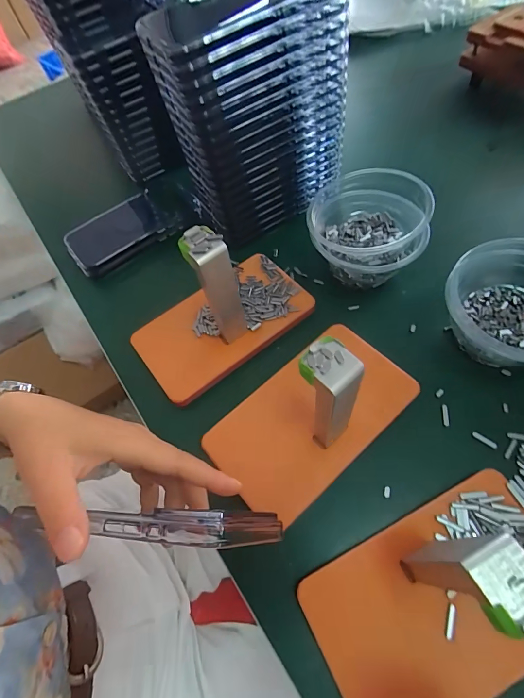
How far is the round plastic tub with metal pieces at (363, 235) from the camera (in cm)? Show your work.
Opposite edges: (306, 218), (432, 218)
Real size ≈ 12.9 cm
Apparent size = 432 − 306 = 126 px
Focal length ≈ 360 px
Depth = focal length × real size / apparent size = 360 × 12.9 / 126 = 36.9 cm
